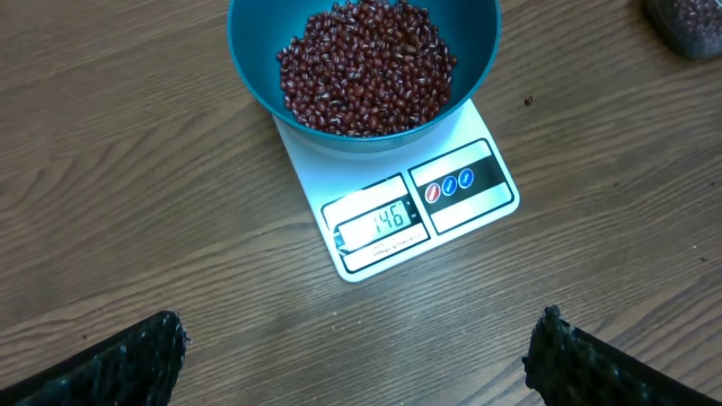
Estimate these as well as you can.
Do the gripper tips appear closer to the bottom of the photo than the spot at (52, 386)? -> no
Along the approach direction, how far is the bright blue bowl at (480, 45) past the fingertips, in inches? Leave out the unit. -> 7.6
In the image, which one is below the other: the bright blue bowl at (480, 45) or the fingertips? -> the fingertips
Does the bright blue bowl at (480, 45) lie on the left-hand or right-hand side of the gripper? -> right
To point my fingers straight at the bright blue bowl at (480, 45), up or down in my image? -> up
